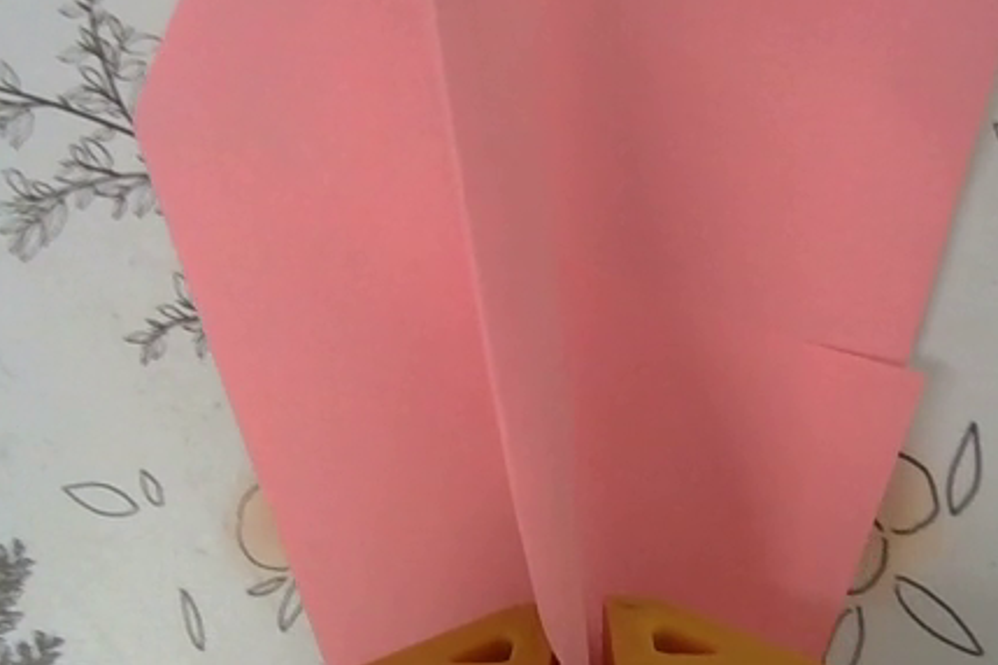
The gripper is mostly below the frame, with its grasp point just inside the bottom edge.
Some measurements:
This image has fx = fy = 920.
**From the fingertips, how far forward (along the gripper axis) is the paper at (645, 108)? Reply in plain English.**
The paper at (645, 108) lies ahead of the gripper tips, along the gripper axis, by 1.4 inches.

